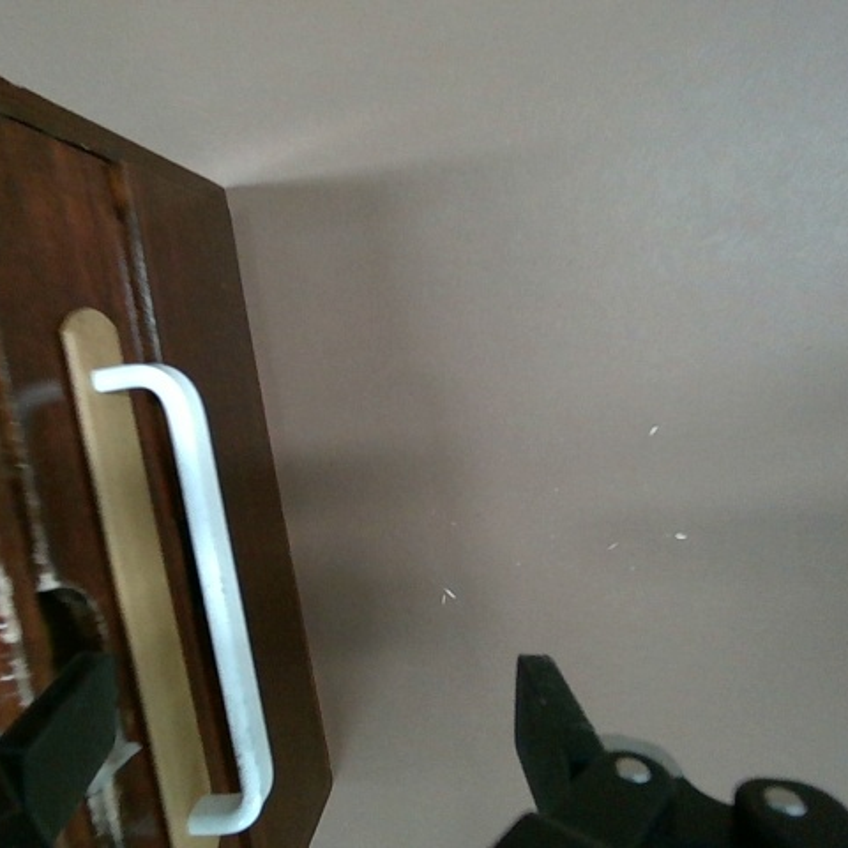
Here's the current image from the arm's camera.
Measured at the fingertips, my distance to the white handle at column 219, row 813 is 10.4 cm.
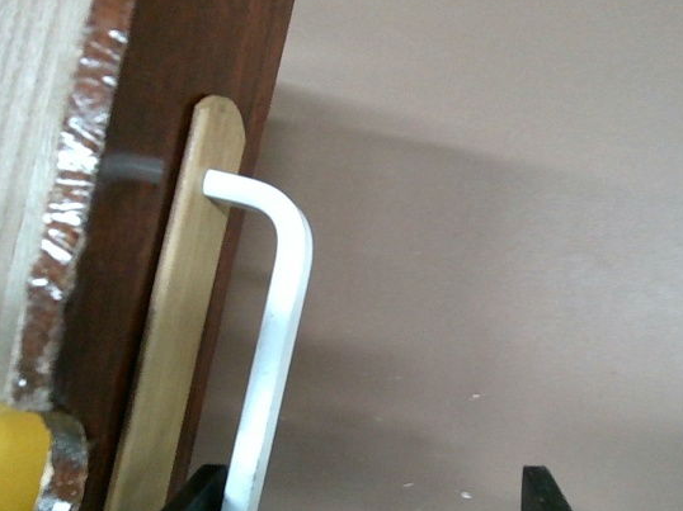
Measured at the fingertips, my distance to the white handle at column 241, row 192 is 10.4 cm.
